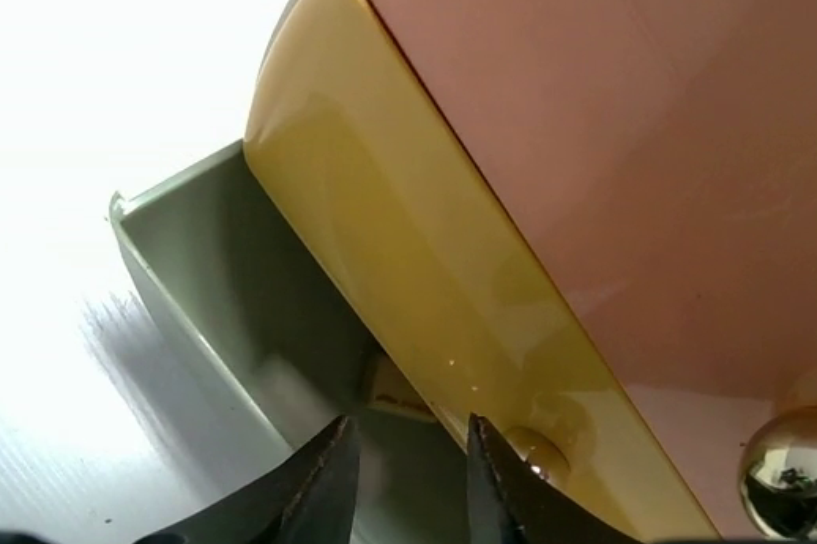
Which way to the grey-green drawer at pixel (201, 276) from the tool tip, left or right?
left
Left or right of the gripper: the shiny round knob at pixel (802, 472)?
right
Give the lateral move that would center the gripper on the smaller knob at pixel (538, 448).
right by 3.0 centimetres
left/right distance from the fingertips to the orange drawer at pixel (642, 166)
right by 3.6 centimetres
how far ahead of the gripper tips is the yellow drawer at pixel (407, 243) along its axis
~2.4 centimetres
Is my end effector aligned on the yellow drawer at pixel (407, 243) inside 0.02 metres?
no
